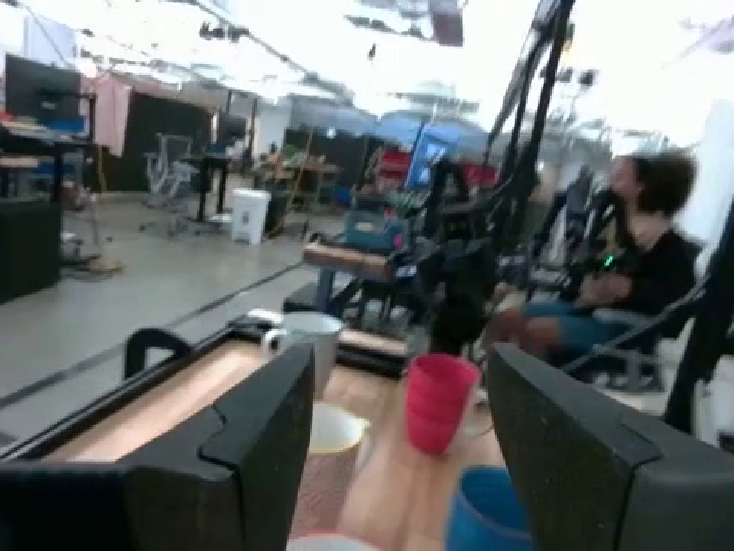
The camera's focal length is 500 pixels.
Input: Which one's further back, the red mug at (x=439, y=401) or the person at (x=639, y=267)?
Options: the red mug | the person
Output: the person
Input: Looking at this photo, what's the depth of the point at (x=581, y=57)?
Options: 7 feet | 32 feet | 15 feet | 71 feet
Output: 15 feet
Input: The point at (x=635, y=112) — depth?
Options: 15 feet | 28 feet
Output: 15 feet
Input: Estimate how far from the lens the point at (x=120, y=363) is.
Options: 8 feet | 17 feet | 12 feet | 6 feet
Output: 8 feet
